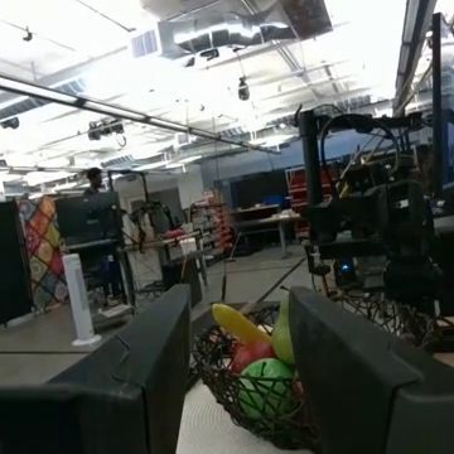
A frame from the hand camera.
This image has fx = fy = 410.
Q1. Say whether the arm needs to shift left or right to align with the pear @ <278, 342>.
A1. right

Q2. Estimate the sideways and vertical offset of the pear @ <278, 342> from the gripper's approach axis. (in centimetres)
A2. 6.5 centimetres to the right; 19.6 centimetres down

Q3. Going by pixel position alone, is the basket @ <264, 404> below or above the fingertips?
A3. below

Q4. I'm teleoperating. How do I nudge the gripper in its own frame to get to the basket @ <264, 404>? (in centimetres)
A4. 4.6 centimetres to the right; 23.1 centimetres down; 21.0 centimetres forward

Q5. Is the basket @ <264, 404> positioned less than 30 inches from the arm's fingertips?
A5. yes

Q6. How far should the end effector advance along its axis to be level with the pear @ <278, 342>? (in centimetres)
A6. 26.0 centimetres

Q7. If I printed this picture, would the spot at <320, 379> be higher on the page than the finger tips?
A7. no

